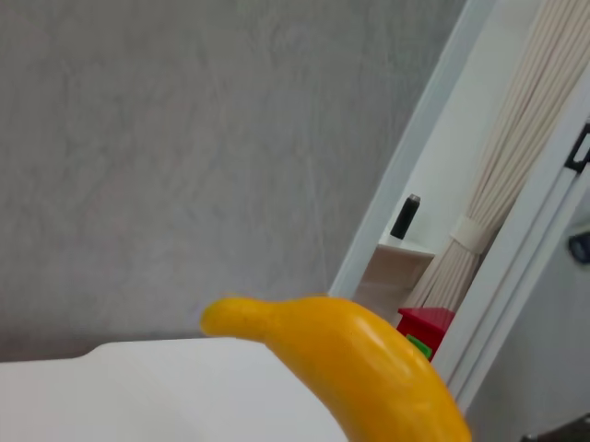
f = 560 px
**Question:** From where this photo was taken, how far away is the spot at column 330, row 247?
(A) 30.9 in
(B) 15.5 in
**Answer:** A

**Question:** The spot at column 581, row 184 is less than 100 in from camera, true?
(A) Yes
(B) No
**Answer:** A

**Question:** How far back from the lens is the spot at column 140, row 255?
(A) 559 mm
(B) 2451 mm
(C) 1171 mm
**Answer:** A

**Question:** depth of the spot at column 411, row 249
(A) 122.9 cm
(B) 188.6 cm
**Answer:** B

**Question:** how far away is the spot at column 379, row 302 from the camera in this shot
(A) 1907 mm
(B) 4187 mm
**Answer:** A

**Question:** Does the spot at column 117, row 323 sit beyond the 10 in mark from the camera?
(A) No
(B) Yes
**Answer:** B

